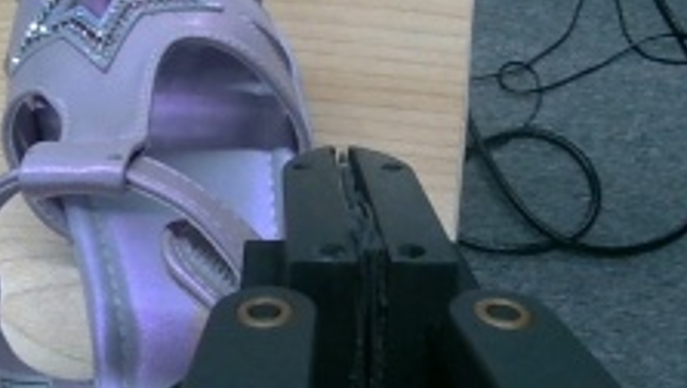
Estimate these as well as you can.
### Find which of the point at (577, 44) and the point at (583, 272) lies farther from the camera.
the point at (577, 44)

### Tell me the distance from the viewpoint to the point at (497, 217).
~89.0 cm

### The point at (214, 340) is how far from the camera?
~6.7 cm

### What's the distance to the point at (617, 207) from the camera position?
~89.1 cm

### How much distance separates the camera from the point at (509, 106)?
~96.6 cm

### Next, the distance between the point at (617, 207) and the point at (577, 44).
~26.7 cm

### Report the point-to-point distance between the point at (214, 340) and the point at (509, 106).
~94.2 cm

